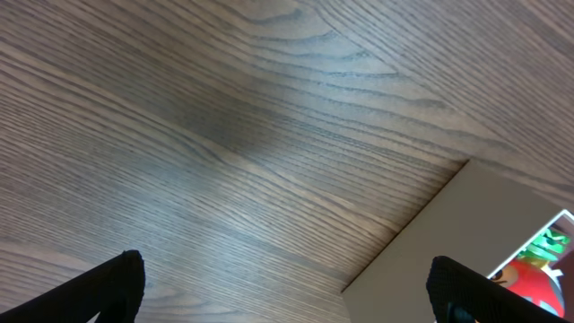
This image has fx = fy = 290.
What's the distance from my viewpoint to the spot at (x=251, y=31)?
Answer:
It's about 215 millimetres away.
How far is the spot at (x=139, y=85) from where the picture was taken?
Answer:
Depth: 221 millimetres.
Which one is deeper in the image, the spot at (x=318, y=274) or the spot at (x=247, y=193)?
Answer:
I think the spot at (x=318, y=274).
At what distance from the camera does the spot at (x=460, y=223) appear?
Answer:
It's about 244 millimetres away.
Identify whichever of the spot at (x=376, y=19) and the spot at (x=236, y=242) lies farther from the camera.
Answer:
Farther: the spot at (x=236, y=242)
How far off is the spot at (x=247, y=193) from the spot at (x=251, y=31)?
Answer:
Looks like 133 millimetres.
